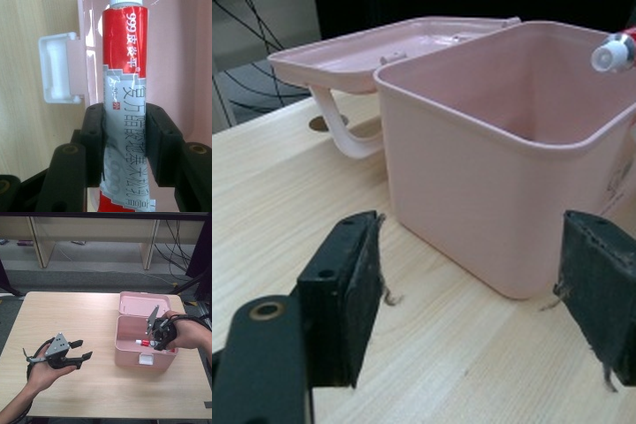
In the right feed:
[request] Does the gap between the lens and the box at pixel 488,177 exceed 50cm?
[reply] no
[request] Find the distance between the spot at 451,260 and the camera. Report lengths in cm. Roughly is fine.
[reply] Around 30cm.
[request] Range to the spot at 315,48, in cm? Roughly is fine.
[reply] Maybe 38cm.
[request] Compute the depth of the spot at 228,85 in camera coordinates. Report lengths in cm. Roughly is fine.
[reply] Depth: 202cm.
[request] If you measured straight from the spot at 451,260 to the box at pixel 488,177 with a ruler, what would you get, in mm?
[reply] The distance is about 101mm.
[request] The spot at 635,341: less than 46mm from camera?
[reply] no
